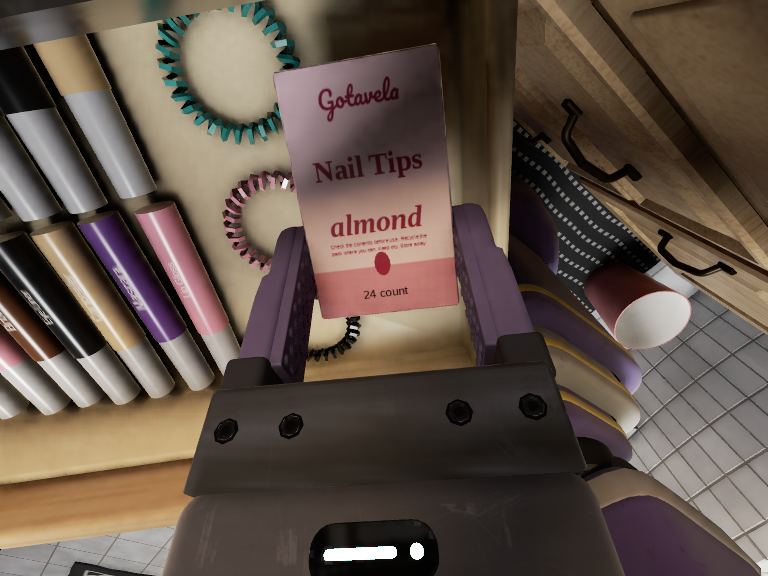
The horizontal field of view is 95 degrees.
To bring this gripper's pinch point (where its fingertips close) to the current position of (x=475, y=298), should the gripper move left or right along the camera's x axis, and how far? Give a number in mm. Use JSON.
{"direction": "right", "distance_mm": 25}

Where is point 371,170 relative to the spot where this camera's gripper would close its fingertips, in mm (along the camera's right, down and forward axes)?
(-3, -17, -17)

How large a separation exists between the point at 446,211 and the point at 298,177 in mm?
49

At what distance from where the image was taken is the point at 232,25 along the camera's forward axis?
147 millimetres

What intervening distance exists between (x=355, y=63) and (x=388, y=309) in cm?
7.7

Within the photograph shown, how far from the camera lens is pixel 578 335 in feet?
1.40

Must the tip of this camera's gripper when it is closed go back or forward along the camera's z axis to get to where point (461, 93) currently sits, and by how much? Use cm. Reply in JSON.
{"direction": "forward", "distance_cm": 2.9}

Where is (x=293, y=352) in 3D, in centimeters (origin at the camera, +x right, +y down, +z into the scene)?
(-2.5, 1.7, 9.6)

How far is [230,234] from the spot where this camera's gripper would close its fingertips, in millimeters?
102

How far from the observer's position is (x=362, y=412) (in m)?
0.07

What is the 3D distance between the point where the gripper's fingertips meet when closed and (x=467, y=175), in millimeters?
67

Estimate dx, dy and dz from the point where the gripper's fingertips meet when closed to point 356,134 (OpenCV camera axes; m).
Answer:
(-0.007, -0.027, -0.020)

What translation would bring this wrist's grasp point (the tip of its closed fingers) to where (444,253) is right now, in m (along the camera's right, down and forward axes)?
(0.021, 0.008, -0.010)

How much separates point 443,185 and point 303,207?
4.6cm

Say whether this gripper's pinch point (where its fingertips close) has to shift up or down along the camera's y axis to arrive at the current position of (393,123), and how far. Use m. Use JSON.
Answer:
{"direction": "up", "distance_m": 0.030}

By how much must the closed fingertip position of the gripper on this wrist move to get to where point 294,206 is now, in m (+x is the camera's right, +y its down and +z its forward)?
(-0.046, -0.023, 0.060)

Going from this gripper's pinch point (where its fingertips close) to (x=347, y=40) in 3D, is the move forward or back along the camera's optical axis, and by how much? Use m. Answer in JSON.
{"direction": "forward", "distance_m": 0.023}

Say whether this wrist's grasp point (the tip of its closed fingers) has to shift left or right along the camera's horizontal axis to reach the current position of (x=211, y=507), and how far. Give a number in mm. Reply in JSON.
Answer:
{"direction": "left", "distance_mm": 28}

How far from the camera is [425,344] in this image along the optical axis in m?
0.24

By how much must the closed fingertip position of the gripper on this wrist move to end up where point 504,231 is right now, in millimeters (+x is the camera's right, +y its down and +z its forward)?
(50, -3, 17)
